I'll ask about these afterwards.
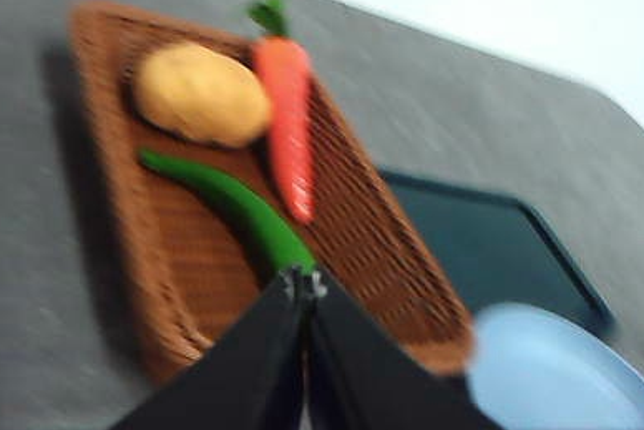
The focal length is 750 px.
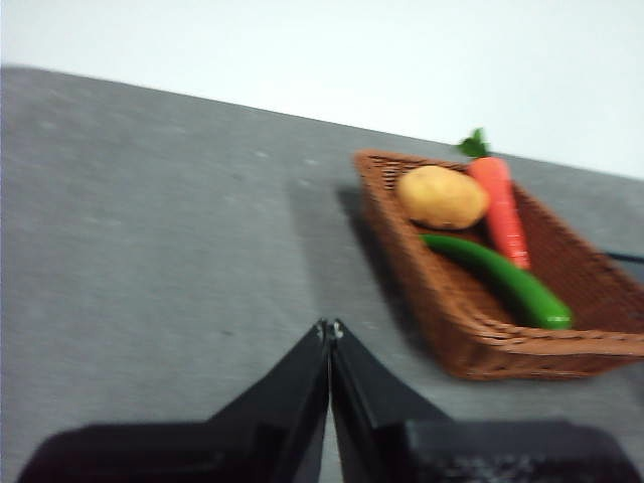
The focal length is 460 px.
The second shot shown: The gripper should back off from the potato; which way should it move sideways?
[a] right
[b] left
[b]
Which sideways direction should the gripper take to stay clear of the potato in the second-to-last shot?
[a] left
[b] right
[b]
